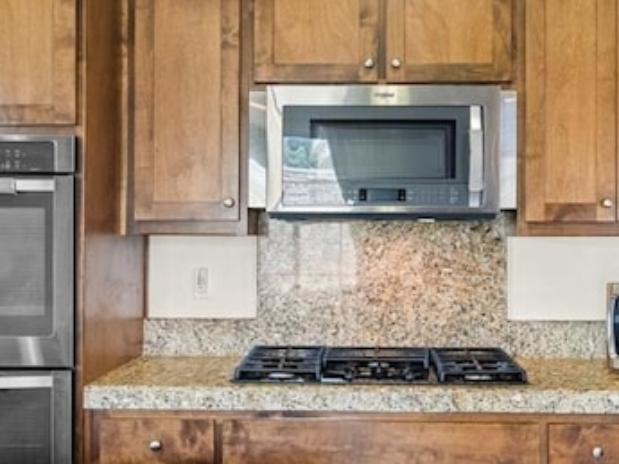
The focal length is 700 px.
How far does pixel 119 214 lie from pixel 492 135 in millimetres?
1275

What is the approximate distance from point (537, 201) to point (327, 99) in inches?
30.7

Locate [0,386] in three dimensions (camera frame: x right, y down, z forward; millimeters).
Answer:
(-895, 450, 2112)

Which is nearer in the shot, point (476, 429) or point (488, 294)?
point (476, 429)

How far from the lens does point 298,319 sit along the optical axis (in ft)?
8.83

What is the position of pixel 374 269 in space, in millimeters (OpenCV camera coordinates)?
(248, 143, 2663)

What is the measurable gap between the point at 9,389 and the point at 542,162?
5.92 ft

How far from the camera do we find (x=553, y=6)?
2312 mm

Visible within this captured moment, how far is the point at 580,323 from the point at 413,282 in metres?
0.64

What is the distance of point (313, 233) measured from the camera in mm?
2686

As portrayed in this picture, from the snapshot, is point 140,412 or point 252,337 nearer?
point 140,412

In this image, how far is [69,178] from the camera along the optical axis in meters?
2.13

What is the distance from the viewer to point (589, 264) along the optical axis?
2604mm

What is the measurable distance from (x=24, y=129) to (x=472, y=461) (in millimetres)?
1670

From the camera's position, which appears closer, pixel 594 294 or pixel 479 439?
pixel 479 439

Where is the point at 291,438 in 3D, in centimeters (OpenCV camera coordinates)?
(-5, 61, 209)

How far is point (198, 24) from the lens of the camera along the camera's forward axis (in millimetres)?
2414

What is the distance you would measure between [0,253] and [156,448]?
0.74 meters

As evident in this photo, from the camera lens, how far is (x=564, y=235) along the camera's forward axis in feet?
7.70

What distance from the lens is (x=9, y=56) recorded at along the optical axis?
2.18m

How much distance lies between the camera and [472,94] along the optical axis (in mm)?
2301
